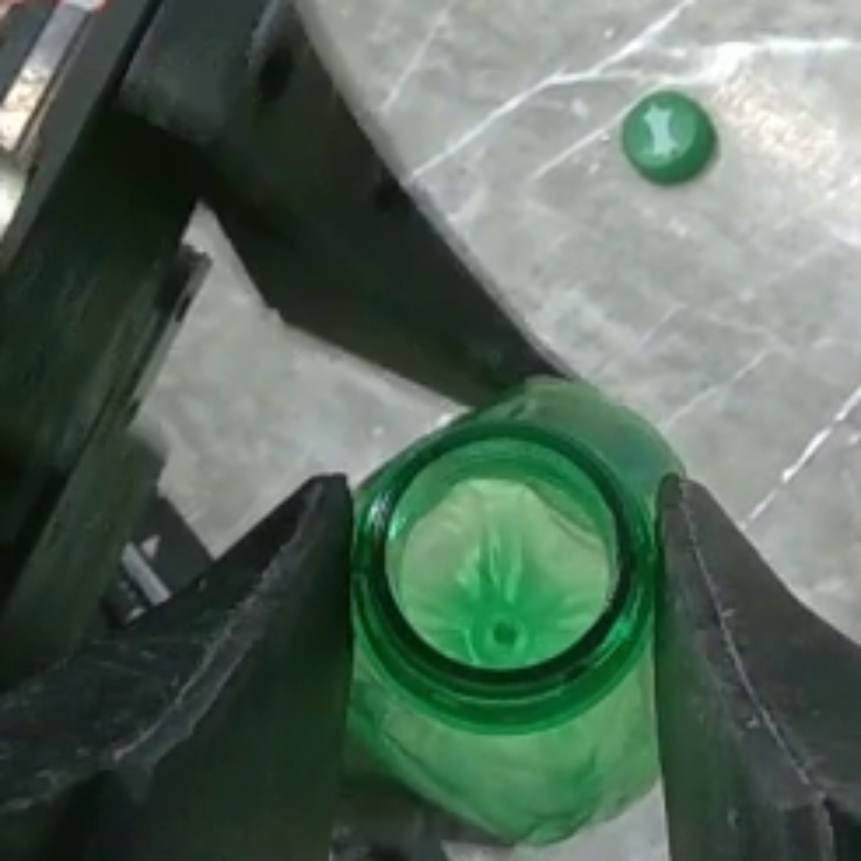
When the green cap seen at 670,138 and the green bottle seen at 505,533 are slid together sideways, which edge of the green bottle seen at 505,533 makes contact, right or left? right
Exchanging the green bottle seen at 505,533 with the green cap seen at 670,138, does the green cap seen at 670,138 travel toward the image's right or left side? left
